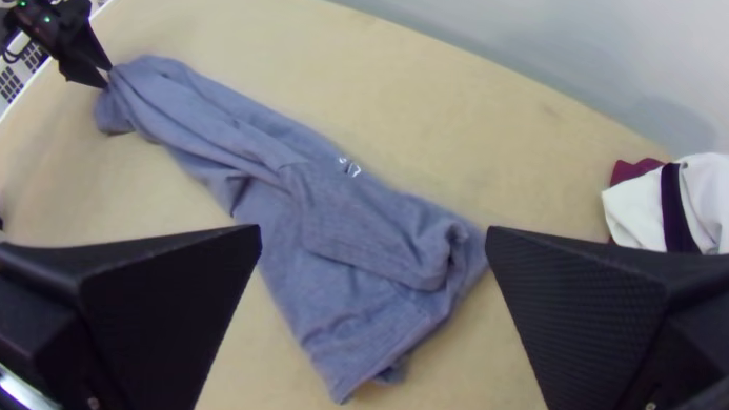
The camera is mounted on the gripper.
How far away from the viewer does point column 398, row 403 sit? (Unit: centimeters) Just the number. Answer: 30.2
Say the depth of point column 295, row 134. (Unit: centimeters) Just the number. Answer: 40.2
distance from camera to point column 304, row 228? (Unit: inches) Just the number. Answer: 13.4
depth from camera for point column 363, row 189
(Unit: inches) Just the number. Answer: 13.6
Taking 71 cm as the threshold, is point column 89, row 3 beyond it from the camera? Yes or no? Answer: no
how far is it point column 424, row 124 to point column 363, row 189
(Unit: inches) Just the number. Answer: 5.1
